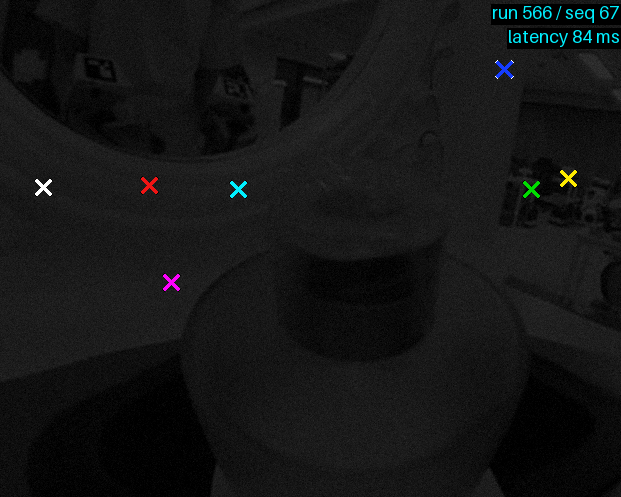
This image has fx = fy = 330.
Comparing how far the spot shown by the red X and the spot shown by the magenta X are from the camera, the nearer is the spot shown by the red X.
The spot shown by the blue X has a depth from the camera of 0.518 m.
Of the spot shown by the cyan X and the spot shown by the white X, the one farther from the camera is the spot shown by the cyan X.
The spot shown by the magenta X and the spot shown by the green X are 6.041 m apart.
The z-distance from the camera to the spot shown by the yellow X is 4.646 m.
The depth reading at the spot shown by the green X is 4.868 m.
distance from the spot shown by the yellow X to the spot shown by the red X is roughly 6.382 m
